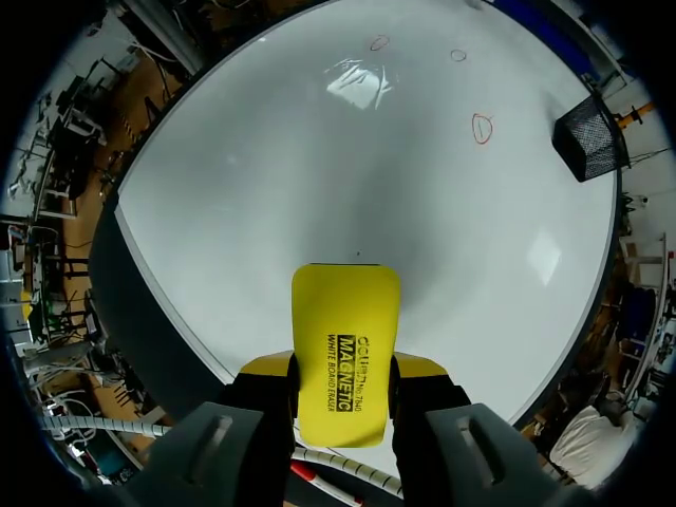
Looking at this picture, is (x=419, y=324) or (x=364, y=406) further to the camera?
(x=419, y=324)

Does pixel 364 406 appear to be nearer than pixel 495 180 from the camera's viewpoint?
Yes

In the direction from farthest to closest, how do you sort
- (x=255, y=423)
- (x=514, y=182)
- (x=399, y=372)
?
1. (x=514, y=182)
2. (x=399, y=372)
3. (x=255, y=423)

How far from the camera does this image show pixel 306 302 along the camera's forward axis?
9.0 centimetres

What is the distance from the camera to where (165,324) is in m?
0.17

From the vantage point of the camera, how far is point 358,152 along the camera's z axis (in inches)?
6.47

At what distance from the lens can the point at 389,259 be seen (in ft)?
0.53

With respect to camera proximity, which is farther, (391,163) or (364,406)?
(391,163)

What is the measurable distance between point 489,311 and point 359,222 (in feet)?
0.44

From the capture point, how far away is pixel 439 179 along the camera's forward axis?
0.16 meters

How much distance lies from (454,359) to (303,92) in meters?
0.28

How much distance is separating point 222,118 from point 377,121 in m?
0.16

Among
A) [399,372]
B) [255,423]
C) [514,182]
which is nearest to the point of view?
[255,423]

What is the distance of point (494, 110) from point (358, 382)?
275mm

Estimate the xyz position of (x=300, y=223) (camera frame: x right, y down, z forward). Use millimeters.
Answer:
(-33, -27, 166)

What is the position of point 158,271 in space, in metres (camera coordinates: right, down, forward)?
(-0.192, 0.014, 0.173)

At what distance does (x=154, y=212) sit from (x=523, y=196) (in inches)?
14.94

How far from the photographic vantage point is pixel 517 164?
157 millimetres

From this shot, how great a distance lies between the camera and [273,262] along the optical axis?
167mm

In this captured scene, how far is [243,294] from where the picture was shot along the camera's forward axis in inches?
6.60

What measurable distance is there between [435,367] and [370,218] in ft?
0.38

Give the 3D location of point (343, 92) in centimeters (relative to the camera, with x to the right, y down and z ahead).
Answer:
(0.0, -15.5, 16.6)

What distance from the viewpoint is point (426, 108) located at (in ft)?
0.53
